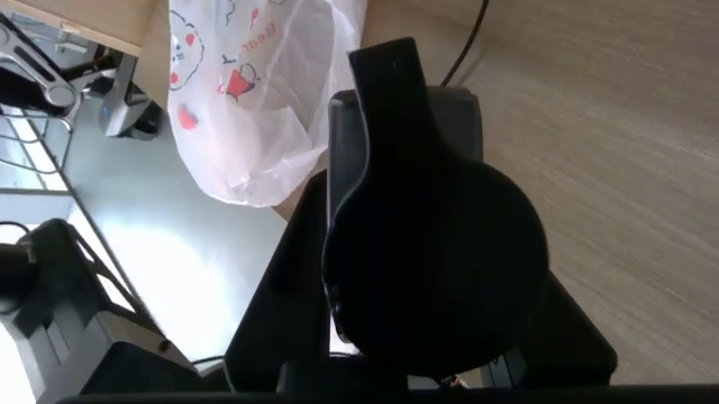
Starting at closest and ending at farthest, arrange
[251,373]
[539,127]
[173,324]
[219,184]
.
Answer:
[251,373] → [539,127] → [219,184] → [173,324]

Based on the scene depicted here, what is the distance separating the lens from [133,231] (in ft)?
7.175

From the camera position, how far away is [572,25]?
294 millimetres

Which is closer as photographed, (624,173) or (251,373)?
(251,373)

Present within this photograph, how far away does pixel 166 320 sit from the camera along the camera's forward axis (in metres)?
1.916

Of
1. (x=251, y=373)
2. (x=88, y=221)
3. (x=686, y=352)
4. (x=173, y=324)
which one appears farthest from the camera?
(x=88, y=221)

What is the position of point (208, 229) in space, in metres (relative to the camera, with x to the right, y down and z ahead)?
(-0.736, 0.149, 1.792)

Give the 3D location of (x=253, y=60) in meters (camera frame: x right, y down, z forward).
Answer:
(-0.140, -0.185, 0.486)

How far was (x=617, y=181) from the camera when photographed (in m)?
0.269

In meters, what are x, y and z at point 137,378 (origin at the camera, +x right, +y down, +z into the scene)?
(-0.243, 0.198, 0.399)

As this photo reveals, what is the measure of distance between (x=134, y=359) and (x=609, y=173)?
0.494 meters

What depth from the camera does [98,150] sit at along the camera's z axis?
2560mm

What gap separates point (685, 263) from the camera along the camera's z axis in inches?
9.57

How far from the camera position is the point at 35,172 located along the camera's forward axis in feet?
9.083

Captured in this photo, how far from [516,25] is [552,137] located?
0.106m

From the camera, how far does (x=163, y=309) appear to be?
194.0 cm

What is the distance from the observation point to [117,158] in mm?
2388

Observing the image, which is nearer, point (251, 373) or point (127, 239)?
point (251, 373)

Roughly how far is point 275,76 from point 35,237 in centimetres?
38.9

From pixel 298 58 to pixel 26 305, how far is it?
463 mm

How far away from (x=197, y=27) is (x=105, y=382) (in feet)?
1.300

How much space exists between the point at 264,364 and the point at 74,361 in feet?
1.534

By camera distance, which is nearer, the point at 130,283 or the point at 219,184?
the point at 219,184
